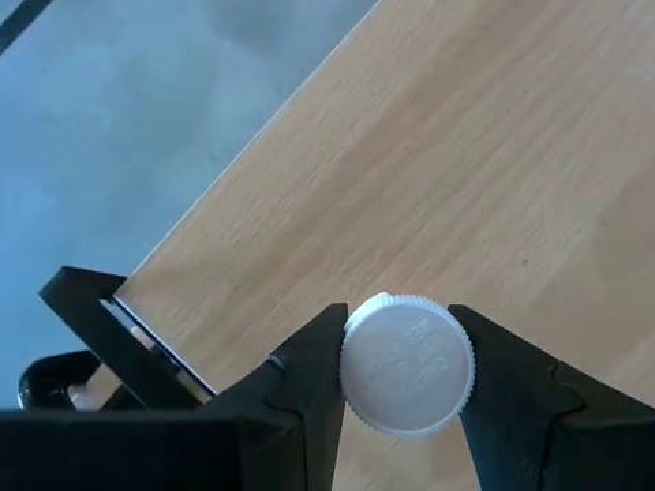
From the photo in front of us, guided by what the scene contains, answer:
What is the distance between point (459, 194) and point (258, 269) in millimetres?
76

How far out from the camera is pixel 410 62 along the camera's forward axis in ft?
0.54

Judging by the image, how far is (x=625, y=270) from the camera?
14.1 centimetres

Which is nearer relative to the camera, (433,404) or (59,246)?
(433,404)

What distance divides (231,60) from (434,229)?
1.27 m

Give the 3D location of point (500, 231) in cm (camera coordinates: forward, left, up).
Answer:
(14.9, -6.0, 0.5)

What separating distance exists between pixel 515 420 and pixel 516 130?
118mm

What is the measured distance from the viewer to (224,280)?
0.16 metres

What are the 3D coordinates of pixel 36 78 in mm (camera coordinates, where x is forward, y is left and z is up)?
(1346, 840, 484)

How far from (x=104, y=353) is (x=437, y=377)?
94 millimetres

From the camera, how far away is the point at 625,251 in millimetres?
142

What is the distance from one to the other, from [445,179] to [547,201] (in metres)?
0.04

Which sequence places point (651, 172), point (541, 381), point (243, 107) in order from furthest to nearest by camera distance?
point (243, 107) → point (651, 172) → point (541, 381)

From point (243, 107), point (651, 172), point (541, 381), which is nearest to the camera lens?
point (541, 381)

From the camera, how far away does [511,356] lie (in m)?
0.07

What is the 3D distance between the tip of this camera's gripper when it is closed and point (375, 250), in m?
0.05

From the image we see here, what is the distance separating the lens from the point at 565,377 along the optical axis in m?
0.07

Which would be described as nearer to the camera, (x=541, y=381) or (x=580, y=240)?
(x=541, y=381)

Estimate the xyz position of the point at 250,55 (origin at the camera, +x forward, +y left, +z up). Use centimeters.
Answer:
(126.3, 21.4, 53.5)

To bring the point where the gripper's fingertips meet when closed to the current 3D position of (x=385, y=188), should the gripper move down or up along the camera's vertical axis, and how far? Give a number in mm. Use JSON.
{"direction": "up", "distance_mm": 40}

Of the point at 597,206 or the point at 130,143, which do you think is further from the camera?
the point at 130,143

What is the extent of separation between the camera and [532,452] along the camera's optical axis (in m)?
0.06

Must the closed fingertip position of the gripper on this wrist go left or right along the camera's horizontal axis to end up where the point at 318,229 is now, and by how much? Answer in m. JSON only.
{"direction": "left", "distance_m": 0.022}

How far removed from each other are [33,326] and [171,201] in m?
0.50

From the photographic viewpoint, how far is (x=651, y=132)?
146 mm

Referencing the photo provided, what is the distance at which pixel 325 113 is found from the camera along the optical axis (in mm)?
165

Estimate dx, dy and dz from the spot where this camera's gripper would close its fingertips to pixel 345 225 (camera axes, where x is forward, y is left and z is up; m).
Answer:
(0.050, 0.013, 0.027)
